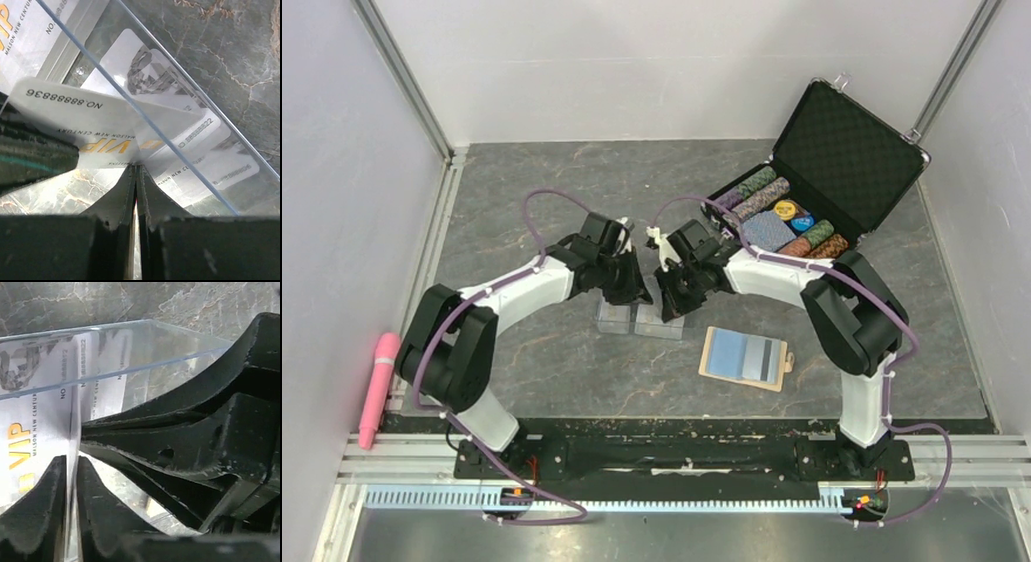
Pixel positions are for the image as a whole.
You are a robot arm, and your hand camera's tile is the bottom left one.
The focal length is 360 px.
<question>Is the surface at column 226, row 307 farther from the camera than the surface at column 31, row 492?</question>
<answer>Yes.</answer>
<question>What's the depth of the surface at column 140, row 287 in this frame? Reply in plain English.</question>
<answer>The range from the camera to the surface at column 140, row 287 is 20 cm.</answer>
<question>Is the surface at column 68, row 353 at a shallower depth than the surface at column 229, row 333?</question>
<answer>Yes.</answer>
<question>Compute the depth of the surface at column 95, row 393 in camera coordinates. Reply in plain English.</question>
<answer>In this image, the depth of the surface at column 95, row 393 is roughly 21 cm.</answer>
